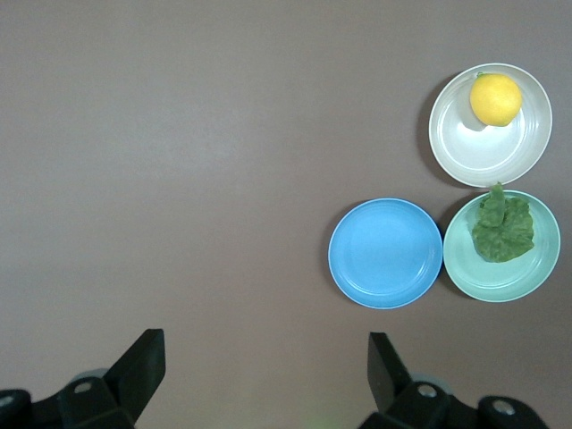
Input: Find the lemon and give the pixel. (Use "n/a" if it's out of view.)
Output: (x=495, y=99)
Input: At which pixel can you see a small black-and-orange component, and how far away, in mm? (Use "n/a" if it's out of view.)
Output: n/a
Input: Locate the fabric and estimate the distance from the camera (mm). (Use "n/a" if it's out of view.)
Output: n/a
